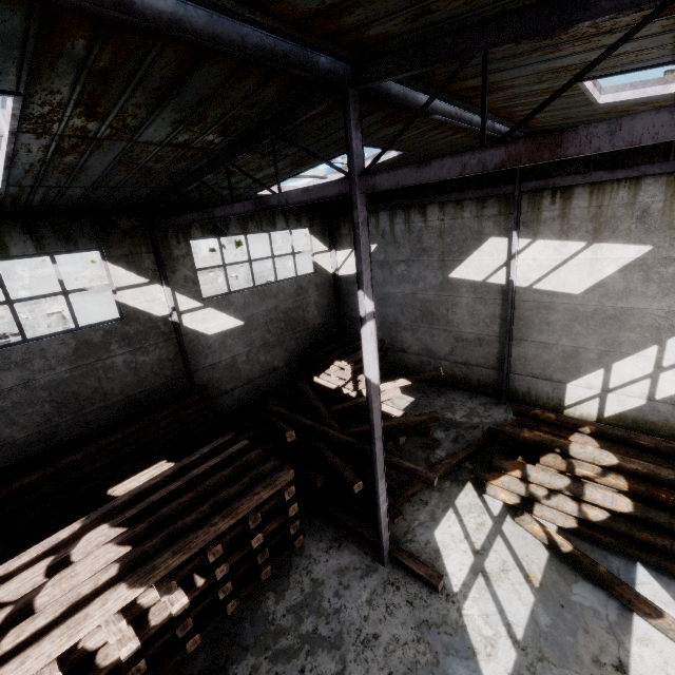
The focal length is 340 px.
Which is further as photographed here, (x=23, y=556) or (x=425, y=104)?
(x=23, y=556)

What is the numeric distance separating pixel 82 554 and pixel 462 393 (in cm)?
1212

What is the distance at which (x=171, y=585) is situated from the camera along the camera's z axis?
5301 mm

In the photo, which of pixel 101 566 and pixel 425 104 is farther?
pixel 101 566

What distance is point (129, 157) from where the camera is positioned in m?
6.04

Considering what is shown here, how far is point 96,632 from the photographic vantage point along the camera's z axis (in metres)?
4.92

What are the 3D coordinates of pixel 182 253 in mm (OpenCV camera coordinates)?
(-5004, -2715, 10930)

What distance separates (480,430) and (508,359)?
2.78 metres

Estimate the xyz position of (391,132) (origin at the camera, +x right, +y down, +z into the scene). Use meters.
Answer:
(1.18, -4.46, 7.34)

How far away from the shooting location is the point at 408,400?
1334 cm

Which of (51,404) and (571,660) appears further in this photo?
(51,404)

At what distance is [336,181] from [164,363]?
28.8 feet

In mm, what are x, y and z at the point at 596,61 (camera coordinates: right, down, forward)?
(2206, -2349, 2875)

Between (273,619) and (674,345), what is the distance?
1165 cm

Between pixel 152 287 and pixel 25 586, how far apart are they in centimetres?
751

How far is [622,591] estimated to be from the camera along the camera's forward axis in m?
5.91

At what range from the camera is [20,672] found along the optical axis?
4199mm

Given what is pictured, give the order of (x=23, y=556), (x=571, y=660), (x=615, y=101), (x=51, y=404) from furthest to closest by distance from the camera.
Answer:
(x=51, y=404)
(x=615, y=101)
(x=23, y=556)
(x=571, y=660)

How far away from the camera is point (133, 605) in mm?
5227

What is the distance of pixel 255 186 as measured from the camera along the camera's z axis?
393 inches

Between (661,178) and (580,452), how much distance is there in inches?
274

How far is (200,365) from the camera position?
39.1ft

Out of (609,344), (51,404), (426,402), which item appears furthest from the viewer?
(426,402)
